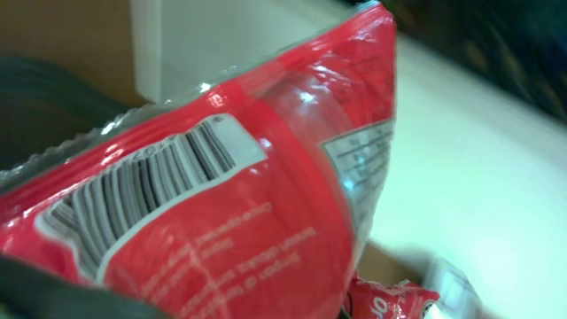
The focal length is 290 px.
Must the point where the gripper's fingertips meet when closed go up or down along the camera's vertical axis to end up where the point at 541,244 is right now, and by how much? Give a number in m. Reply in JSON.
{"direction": "down", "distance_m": 0.114}

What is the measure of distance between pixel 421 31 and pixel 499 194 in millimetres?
309

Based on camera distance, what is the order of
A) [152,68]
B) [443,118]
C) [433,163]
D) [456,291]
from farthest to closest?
[152,68], [456,291], [433,163], [443,118]

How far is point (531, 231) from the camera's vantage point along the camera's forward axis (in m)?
0.500

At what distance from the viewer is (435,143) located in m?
0.496

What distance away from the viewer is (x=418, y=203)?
57.0 cm

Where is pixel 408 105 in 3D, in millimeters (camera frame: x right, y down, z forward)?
(210, -93, 482)

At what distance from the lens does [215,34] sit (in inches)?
22.59

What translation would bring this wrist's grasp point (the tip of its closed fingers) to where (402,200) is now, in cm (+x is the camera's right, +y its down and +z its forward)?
(24.2, 4.8, 48.8)

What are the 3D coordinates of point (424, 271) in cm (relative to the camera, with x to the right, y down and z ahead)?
(32.4, 25.6, 65.7)

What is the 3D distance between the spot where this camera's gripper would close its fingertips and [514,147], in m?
0.505

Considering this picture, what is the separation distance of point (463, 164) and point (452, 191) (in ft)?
0.202

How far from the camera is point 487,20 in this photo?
0.439 m

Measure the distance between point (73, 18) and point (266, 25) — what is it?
369 mm

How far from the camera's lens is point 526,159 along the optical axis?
445 millimetres

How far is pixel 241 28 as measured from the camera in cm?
54.5

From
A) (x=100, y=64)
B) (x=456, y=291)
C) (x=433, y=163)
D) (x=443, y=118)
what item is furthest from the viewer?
(x=100, y=64)

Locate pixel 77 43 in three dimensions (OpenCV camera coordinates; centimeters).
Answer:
(-41.8, -23.5, 57.5)

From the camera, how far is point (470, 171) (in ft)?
1.615

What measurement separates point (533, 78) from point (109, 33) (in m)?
0.779

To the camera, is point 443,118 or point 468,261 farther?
point 468,261

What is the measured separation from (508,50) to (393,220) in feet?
1.197

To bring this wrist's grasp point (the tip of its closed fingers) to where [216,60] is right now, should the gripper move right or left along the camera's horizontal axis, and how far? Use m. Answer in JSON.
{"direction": "left", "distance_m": 0.142}

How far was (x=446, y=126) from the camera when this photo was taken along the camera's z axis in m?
0.473

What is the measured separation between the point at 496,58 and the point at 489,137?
0.414ft

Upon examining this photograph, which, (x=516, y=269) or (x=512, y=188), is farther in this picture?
(x=516, y=269)

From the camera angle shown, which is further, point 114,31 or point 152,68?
point 152,68
